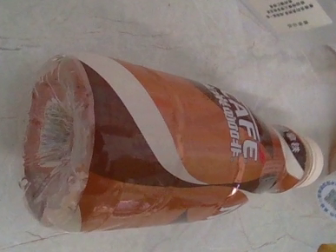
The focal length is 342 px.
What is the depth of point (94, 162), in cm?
8.6
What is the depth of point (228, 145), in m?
0.117
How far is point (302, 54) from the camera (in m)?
0.228
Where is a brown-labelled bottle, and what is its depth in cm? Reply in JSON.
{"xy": [163, 151], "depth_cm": 9.8}
